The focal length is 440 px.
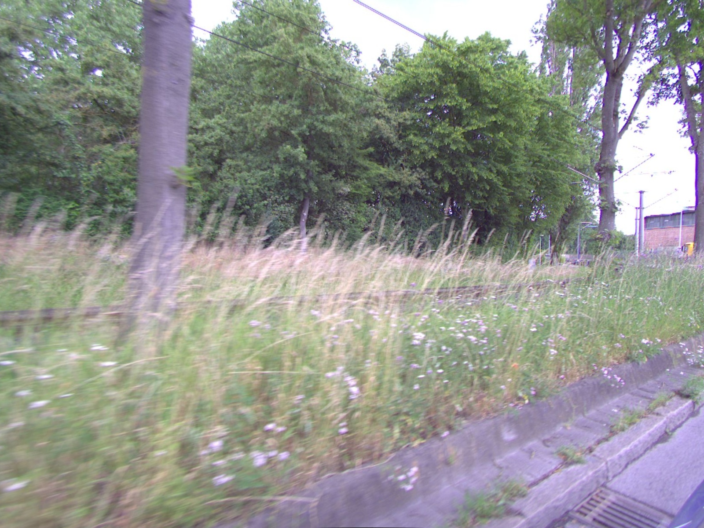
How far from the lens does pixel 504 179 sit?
87.0 ft

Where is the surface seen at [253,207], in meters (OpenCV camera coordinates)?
(-4.00, -2.20, 17.93)

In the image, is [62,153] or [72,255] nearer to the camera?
[72,255]

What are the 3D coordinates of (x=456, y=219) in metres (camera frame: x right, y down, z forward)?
(6.97, -2.85, 28.73)

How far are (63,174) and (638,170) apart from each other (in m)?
25.9

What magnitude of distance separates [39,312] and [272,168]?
16.5 m

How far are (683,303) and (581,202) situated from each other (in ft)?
153

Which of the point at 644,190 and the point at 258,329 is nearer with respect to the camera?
the point at 258,329

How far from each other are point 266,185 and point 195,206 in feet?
9.90

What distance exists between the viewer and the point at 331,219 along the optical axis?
21077mm

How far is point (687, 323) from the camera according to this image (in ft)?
19.0

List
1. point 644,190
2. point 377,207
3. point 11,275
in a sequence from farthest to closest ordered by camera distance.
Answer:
point 644,190 → point 377,207 → point 11,275

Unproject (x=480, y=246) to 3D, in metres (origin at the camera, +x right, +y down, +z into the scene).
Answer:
(9.03, -1.20, 30.25)

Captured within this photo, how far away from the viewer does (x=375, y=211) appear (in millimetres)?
23102

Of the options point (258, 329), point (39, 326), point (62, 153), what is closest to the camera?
point (39, 326)

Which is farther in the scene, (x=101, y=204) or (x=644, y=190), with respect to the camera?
(x=644, y=190)

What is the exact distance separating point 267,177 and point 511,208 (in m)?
19.3

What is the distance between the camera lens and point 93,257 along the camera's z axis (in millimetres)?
13868

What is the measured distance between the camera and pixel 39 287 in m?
2.69

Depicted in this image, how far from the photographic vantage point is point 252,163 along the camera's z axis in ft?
60.8

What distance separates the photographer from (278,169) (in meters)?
18.2

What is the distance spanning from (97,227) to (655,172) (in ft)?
83.7

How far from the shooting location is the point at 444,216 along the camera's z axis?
2672cm
